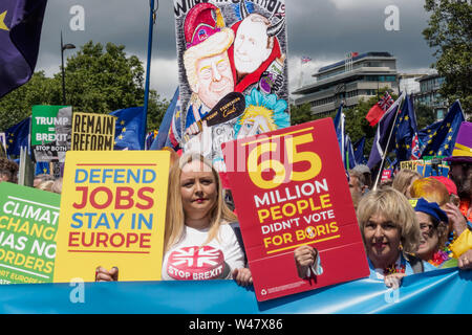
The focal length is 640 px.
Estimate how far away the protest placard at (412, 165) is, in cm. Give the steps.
Endpoints: (399, 165), (424, 165)
Real size ~ 38.1 cm
Size in the image = 424 - 399 = 25 px
Distance from the camera = focal length * real size / size in the image = 640 * 38.1 / 25 = 975.4 cm
